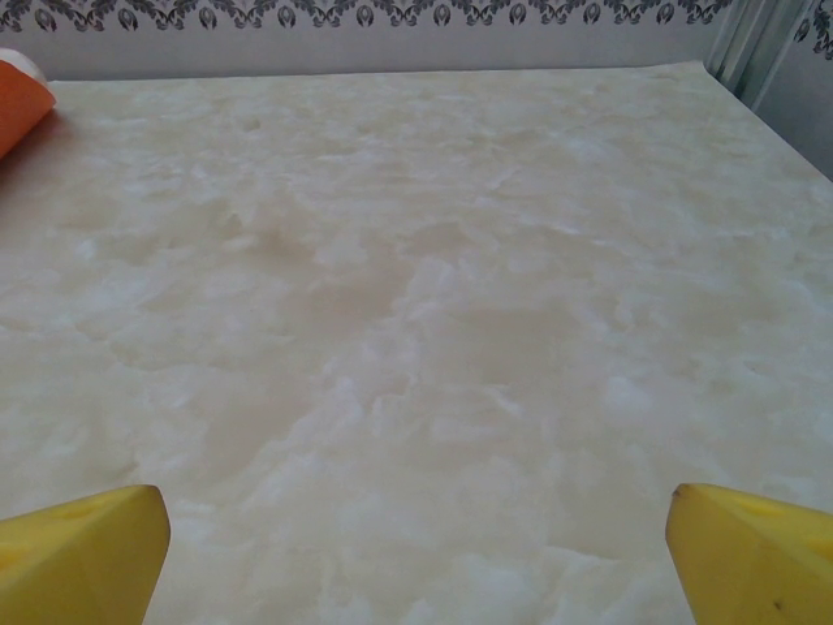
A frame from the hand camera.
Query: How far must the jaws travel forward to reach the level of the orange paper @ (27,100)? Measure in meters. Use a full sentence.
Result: For the fingertips to be even with the orange paper @ (27,100), the arm must advance 0.273 meters.
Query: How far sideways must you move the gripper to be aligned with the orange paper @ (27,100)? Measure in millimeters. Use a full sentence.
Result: The left/right gap between the gripper fingers and the orange paper @ (27,100) measures 240 millimeters to the left.
